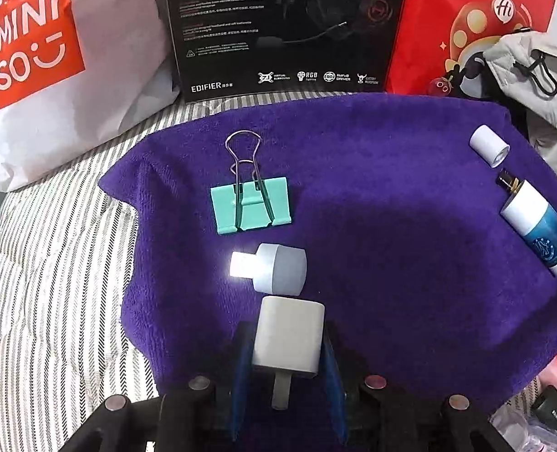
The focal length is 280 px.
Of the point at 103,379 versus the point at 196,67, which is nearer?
the point at 103,379

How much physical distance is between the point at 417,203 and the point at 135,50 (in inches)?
9.58

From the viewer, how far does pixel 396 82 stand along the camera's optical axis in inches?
10.00

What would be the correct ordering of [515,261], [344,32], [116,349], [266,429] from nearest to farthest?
[266,429] < [116,349] < [515,261] < [344,32]

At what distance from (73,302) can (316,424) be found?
15.5 centimetres

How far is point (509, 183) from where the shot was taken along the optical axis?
7.00 inches

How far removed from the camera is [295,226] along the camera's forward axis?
0.515ft

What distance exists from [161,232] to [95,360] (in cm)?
8.2

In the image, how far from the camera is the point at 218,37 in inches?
7.95

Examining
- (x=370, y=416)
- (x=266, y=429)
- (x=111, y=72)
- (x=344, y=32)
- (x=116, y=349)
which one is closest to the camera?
(x=370, y=416)

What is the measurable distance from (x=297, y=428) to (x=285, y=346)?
4.2cm

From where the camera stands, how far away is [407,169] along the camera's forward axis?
0.190m

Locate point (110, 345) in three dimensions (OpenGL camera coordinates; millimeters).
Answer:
(-92, -62, -122)

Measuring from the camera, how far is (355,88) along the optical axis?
264 millimetres

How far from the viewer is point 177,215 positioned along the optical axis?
0.144 m

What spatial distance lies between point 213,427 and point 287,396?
4.2 cm

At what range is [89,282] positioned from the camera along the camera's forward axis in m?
0.144

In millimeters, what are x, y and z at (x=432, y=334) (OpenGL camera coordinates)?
(79, -54, -120)

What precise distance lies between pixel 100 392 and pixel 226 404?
0.099m

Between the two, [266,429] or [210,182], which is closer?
[266,429]

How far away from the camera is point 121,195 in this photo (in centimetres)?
14.8

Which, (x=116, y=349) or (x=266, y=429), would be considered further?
(x=116, y=349)

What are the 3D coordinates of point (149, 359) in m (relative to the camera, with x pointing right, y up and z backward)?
(-0.049, -0.049, -0.088)
